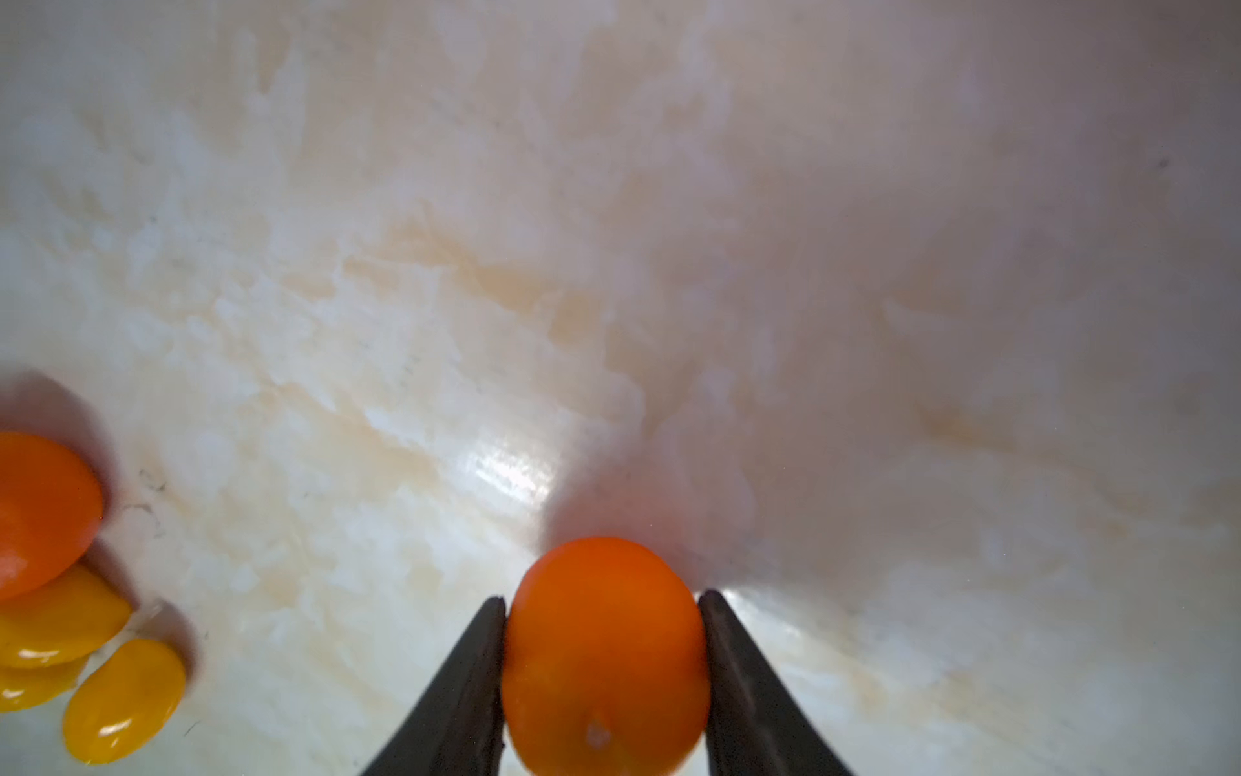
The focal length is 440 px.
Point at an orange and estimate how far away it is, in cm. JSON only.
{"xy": [605, 683], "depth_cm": 7.1}
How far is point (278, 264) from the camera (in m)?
0.105
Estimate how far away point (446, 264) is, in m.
0.096
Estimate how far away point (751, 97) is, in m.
0.077
